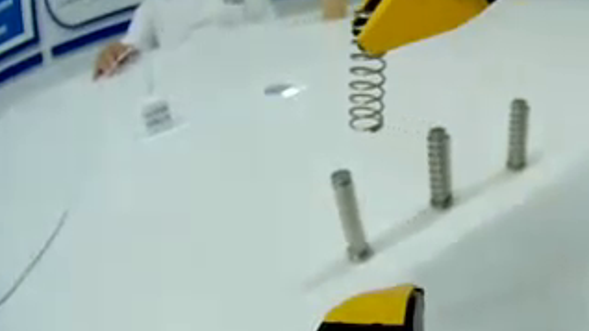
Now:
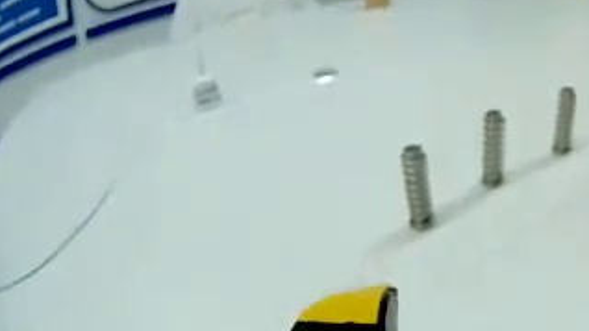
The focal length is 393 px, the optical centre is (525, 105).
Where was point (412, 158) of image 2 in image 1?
[341, 184]
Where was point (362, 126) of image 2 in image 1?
[310, 145]
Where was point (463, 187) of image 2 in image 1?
[410, 210]
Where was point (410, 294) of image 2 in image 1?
hidden
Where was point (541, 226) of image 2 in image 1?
[494, 249]
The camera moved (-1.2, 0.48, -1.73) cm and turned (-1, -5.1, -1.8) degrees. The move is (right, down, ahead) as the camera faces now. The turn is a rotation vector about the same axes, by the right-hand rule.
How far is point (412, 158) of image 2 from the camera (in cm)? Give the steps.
Match in image 1: (341, 184)
Lens distortion: too large to triangulate
Estimated depth: about 22.0 cm
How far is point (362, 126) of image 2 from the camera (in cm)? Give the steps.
Match in image 1: (310, 145)
Lens distortion: too large to triangulate
Estimated depth: about 36.3 cm
